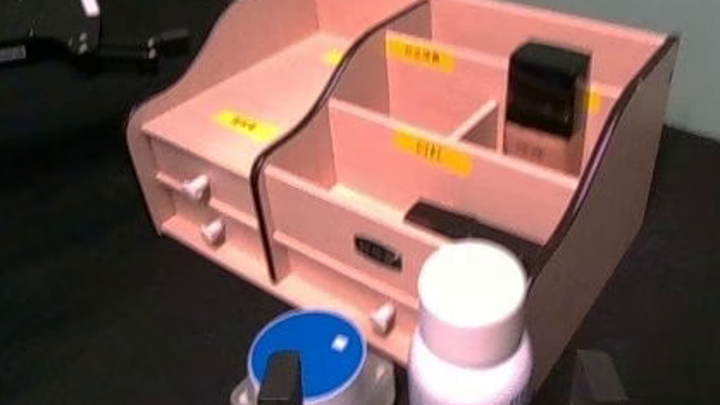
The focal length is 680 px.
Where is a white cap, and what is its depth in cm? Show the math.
Position in the image: (471, 280)
Opposite edges: (472, 240), (472, 366)
Apparent span = 366 - 240 = 126 px
Actual span ~ 4.1 cm
Depth = focal length * actual span / apparent span = 680 * 4.1 / 126 = 22.1 cm
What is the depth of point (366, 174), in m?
0.410
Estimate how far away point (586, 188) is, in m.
0.315
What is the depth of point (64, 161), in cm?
55.1
